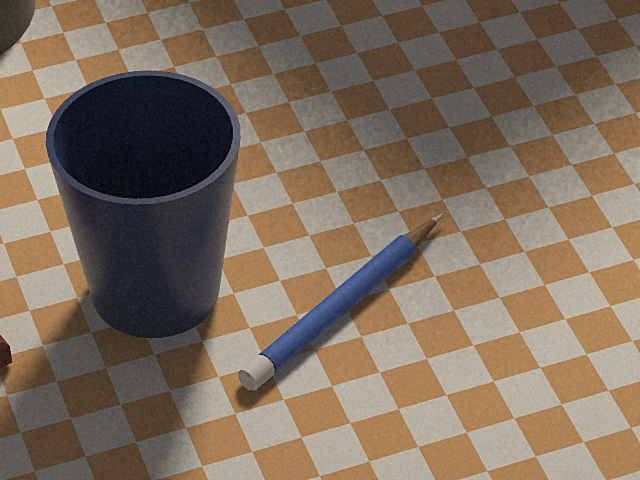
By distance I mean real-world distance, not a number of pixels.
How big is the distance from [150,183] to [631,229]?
20.8 cm

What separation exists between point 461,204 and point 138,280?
0.162m

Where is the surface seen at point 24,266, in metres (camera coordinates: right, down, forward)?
(-0.125, 0.011, 0.962)

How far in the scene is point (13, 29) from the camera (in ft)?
3.464

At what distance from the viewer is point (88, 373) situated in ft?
3.020

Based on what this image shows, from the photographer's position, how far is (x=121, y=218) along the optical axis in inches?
34.24

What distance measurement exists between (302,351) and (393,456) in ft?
0.215

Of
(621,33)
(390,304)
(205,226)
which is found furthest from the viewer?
(621,33)

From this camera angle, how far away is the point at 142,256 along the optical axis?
2.914ft

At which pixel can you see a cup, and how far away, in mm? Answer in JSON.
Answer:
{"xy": [142, 155], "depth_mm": 937}

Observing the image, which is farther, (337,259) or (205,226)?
(337,259)

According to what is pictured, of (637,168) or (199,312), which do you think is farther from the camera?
(637,168)

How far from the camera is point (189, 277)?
0.908 metres

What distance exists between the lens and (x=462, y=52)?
1057mm

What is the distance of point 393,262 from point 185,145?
101mm

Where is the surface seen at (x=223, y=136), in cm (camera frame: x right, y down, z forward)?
(-3.9, -4.1, 90.7)

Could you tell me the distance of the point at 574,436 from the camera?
2.943ft

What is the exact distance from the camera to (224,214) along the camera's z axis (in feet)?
2.951
